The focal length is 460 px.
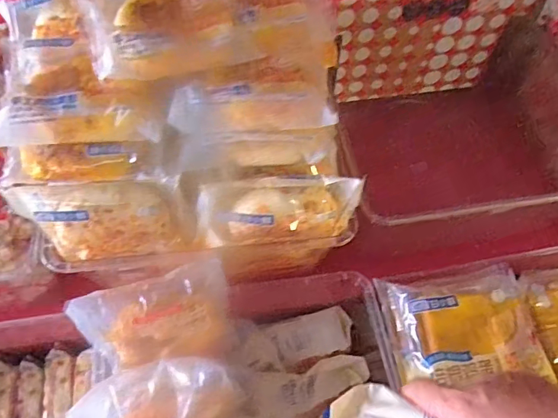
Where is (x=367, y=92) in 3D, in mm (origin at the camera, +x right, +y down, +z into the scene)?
(134, -177, 698)

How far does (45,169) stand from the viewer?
374 mm

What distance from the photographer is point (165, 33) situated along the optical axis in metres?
0.385

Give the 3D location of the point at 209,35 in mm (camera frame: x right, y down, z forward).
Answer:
(-59, -147, 390)

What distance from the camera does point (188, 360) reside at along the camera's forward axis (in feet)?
1.343

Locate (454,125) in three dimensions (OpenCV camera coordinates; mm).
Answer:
(285, -136, 752)

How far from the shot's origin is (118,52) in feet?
1.212

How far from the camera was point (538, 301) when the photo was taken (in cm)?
50.7

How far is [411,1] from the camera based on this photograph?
0.563 m

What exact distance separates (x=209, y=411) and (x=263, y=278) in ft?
0.517

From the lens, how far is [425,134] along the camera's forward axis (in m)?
0.782

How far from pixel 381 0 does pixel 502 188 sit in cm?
36.3

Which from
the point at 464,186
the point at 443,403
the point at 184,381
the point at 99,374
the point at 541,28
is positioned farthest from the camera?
the point at 464,186

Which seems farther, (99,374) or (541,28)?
(541,28)

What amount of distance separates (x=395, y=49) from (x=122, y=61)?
0.397 meters

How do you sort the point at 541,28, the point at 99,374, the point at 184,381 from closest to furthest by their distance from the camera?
1. the point at 184,381
2. the point at 99,374
3. the point at 541,28

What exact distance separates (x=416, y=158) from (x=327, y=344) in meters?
0.401

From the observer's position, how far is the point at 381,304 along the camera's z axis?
50.4 centimetres

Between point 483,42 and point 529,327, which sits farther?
point 483,42

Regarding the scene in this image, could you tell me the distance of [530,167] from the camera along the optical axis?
691 mm

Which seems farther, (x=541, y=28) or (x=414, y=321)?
(x=541, y=28)

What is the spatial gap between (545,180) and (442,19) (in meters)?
0.283

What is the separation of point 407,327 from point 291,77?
27.4 cm
